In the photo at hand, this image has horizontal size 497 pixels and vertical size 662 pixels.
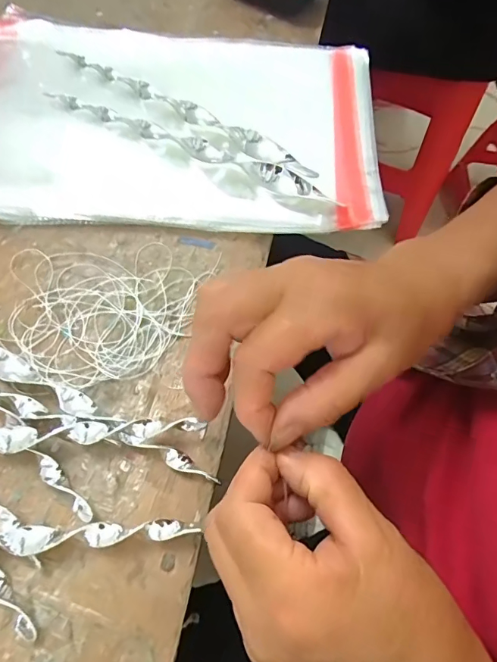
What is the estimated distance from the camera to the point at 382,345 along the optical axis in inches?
7.12

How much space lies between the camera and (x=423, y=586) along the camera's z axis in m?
0.160

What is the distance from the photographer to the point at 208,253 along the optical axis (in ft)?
1.138

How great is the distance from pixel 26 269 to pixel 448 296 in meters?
0.297

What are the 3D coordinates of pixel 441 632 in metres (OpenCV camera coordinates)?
(0.070, 0.109, 0.155)

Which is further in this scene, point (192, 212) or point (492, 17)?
point (492, 17)

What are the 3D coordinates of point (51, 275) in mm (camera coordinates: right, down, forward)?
(-152, -43, 329)

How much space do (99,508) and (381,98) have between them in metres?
1.442

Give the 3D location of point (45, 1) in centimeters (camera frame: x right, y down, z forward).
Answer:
(-23.4, -37.8, 49.1)

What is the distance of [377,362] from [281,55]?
16.04 inches

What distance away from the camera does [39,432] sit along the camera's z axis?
0.872 ft

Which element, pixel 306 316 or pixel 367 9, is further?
pixel 367 9

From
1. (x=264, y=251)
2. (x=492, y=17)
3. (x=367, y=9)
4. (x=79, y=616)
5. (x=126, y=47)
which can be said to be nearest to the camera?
(x=79, y=616)

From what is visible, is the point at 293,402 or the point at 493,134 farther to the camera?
the point at 493,134

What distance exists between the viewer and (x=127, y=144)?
15.33 inches

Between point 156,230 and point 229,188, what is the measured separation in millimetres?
79

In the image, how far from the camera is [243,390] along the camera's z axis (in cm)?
17.6

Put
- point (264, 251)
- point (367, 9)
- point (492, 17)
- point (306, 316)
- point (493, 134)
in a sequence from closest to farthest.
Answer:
point (306, 316) → point (264, 251) → point (492, 17) → point (367, 9) → point (493, 134)

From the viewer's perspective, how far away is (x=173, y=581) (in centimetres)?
24.4

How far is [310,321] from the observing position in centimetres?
17.0

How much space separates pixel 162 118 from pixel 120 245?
145 mm

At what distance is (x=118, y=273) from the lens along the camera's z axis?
334mm

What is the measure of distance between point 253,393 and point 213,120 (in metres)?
0.301
